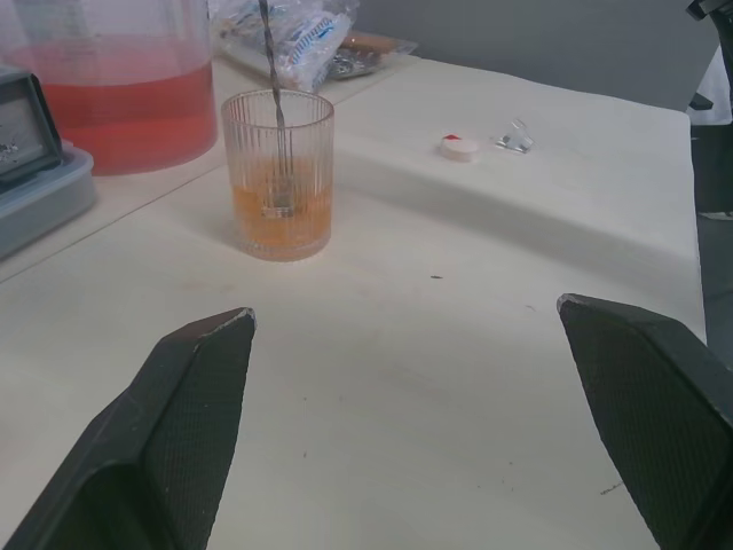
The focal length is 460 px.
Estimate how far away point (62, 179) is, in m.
0.309
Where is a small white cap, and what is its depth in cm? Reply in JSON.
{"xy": [459, 149], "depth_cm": 44.5}
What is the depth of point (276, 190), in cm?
27.6
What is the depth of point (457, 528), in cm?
17.6
